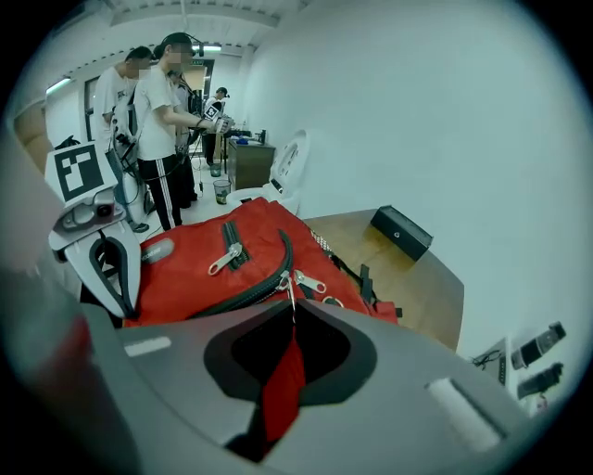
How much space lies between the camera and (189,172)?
1321 mm

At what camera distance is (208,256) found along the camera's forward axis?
15.1 cm

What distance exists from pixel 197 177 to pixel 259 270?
112.81 inches

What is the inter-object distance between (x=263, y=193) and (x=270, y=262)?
4.069ft

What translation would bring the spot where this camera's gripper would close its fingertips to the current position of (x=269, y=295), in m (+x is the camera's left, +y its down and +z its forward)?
(0.021, 0.009, 0.026)

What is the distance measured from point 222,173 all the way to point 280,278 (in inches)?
113.20

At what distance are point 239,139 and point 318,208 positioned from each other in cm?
126.1

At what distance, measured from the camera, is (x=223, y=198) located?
1.65 meters

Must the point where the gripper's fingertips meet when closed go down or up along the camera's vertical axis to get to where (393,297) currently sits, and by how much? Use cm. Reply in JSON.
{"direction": "down", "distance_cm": 10.3}

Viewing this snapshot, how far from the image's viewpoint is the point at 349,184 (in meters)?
0.81

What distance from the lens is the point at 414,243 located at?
410mm

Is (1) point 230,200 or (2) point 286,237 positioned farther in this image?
(1) point 230,200

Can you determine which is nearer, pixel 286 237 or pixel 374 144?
pixel 286 237

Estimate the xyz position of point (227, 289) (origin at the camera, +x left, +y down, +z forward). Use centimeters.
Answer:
(6.9, 5.5, 12.4)

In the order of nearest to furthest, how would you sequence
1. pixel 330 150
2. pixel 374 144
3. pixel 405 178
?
pixel 405 178, pixel 374 144, pixel 330 150

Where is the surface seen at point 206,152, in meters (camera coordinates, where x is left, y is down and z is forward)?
(1.818, -1.621, 2.280)

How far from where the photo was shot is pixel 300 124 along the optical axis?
41.68 inches

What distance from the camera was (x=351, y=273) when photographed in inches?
12.30

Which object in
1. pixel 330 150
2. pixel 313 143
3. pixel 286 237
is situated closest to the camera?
pixel 286 237

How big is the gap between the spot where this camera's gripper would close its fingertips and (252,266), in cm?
5.1

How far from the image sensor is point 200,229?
18.4 centimetres

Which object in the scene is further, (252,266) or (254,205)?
(254,205)

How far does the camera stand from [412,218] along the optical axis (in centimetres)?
54.6

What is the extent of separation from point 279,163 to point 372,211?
36.75 inches

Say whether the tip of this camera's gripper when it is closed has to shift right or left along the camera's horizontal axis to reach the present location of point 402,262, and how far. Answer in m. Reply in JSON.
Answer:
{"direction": "right", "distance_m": 0.358}

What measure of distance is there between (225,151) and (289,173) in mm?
2136

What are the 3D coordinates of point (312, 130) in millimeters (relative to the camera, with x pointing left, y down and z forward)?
(-122, -815, 955)
